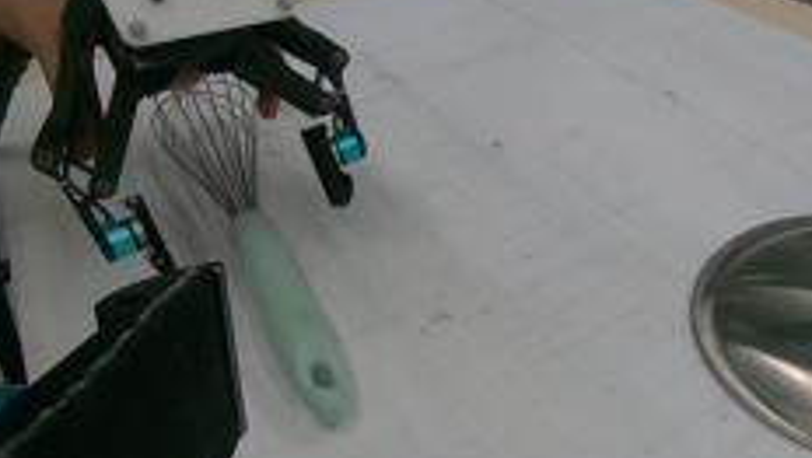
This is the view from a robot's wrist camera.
| the whisk depth from viewpoint (centimetres) | 49.0 |
| the pale teal handle est. width (centimetres) | 2.6 |
| camera range to the pale teal handle (centimetres) | 30.2 |
| Euclidean distance the pale teal handle at (x=302, y=340) to the whisk at (x=204, y=120) (centimetres) | 25.3 |
